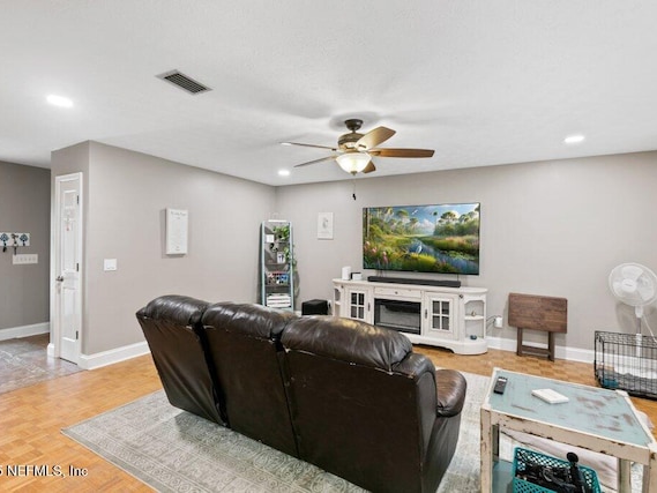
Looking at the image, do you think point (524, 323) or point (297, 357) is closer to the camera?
point (297, 357)

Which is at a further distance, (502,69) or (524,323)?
(524,323)

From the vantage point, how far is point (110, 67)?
2.21 m

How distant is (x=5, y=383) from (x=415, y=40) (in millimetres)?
4759

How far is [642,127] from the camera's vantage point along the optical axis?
3.15m

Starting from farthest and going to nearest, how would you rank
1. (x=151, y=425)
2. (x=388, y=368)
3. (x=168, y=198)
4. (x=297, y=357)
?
(x=168, y=198)
(x=151, y=425)
(x=297, y=357)
(x=388, y=368)

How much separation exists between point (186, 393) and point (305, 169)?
3488 mm

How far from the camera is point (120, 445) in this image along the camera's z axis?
239 cm

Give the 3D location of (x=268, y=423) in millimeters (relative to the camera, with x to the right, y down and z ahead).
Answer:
(-384, 1133, 2187)

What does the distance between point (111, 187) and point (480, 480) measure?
447 centimetres

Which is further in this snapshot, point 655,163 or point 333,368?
point 655,163

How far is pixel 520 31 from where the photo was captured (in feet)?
5.87

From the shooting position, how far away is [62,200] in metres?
4.12

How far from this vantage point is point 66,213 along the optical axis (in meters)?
4.08

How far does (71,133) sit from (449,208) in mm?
4721

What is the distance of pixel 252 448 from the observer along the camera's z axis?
7.76 feet

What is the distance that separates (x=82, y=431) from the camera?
256 cm

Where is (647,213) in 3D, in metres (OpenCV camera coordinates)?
(3.71, -0.39, 3.98)

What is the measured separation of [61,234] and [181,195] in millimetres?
1480

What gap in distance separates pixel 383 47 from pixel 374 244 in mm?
3824

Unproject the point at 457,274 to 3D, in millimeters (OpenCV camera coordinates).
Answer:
(1892, 407, 4991)

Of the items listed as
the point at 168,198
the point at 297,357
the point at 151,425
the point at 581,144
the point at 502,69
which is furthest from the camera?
the point at 168,198

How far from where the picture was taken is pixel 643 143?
3.65 meters
